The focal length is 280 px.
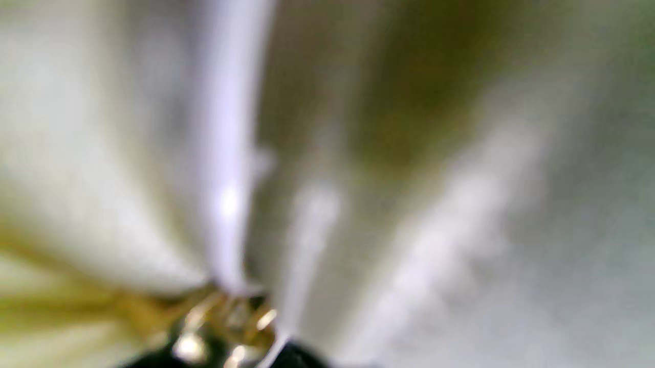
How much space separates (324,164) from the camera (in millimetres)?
62

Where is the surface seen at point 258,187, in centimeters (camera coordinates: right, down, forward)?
(-1.4, -0.1, 6.4)

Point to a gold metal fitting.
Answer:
(225, 326)

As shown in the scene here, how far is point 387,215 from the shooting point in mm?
63

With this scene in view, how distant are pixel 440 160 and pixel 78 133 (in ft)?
0.225

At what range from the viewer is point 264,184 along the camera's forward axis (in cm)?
6.4

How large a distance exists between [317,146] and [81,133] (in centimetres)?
4.3

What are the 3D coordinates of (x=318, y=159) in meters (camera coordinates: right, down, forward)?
(0.000, -0.007, 0.061)

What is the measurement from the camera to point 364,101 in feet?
0.182

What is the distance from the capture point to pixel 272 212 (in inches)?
2.58

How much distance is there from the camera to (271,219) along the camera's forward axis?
6.6 cm

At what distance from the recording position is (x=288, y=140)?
60 mm

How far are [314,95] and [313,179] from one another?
0.058 ft

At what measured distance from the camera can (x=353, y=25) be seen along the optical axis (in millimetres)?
49
